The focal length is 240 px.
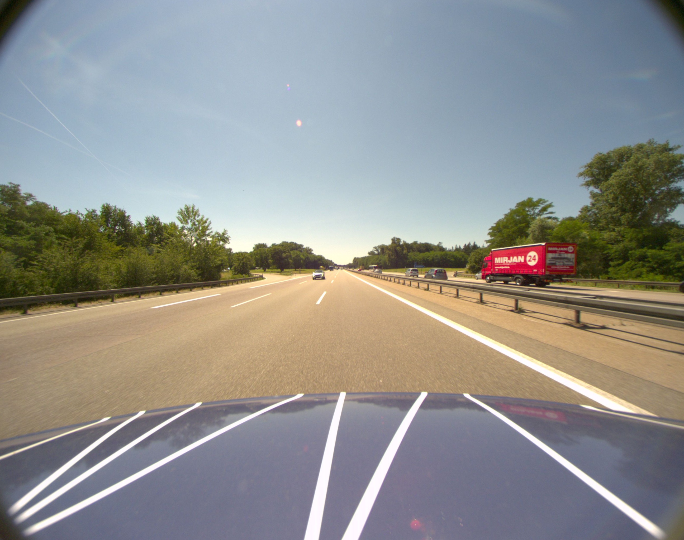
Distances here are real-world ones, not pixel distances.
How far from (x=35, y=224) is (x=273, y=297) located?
29420 millimetres

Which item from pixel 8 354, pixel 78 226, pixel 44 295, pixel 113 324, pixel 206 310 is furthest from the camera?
pixel 78 226

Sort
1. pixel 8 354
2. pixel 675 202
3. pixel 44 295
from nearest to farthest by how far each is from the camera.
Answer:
1. pixel 8 354
2. pixel 44 295
3. pixel 675 202

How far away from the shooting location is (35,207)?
84.3 feet

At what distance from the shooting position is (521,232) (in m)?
51.9

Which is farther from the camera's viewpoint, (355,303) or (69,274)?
(69,274)

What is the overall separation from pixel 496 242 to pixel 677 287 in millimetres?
49175

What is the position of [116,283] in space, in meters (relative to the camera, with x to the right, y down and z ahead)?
(-16.40, 0.80, 17.37)

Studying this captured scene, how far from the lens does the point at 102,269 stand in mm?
17659

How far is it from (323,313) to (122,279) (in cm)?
1844

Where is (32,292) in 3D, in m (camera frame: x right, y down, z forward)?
(-15.09, 0.94, 11.66)

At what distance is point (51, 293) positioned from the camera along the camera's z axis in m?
12.7

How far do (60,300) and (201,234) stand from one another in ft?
62.7

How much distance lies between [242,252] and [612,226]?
3556 inches

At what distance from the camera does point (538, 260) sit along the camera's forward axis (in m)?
20.1

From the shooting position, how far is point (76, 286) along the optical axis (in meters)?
13.9

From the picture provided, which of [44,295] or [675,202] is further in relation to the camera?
[675,202]

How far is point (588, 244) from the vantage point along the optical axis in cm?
1720

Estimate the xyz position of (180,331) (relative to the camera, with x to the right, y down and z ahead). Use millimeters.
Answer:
(-4751, 1710, 6989)

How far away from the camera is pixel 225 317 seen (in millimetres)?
8938

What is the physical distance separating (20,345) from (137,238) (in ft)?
159

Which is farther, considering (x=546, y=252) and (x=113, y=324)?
(x=546, y=252)

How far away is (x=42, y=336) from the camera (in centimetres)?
691
